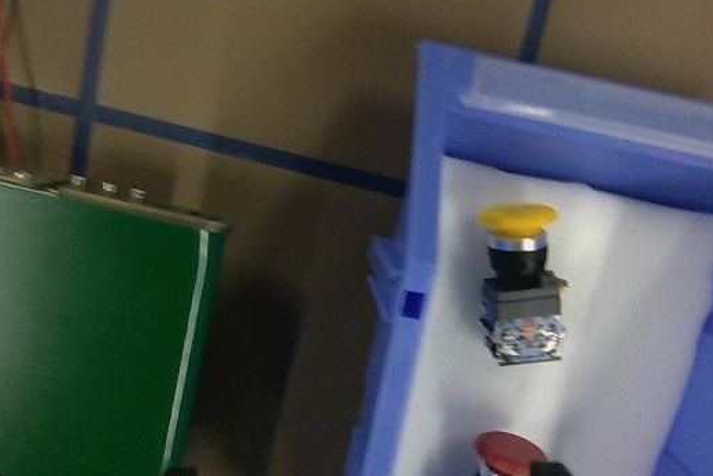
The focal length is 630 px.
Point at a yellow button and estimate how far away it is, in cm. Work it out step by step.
Position in the image: (510, 221)
Edges: (479, 220), (553, 220)
Size in the image = 553 - 479 = 74 px
Physical size ≈ 3.8 cm
Distance = focal length * physical size / size in the image = 630 * 3.8 / 74 = 32.4 cm
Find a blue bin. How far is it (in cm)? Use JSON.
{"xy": [508, 115], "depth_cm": 30.8}
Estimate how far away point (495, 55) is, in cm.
34.7
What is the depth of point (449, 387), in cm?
37.3
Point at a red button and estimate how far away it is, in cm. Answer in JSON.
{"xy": [508, 454], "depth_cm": 33.9}
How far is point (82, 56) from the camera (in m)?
0.35
